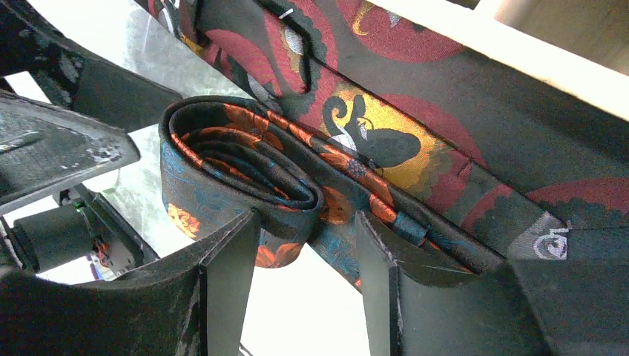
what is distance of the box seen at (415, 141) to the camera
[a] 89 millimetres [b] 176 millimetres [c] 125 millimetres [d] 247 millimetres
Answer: c
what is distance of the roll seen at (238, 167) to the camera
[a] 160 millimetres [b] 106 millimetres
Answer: a
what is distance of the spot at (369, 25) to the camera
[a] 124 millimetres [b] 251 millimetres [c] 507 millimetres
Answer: a
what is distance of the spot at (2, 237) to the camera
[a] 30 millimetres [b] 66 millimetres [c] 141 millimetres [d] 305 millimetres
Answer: d
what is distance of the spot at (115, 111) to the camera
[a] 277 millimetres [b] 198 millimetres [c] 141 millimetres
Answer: b
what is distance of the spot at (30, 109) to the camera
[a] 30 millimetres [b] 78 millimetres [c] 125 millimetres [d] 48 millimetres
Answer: c
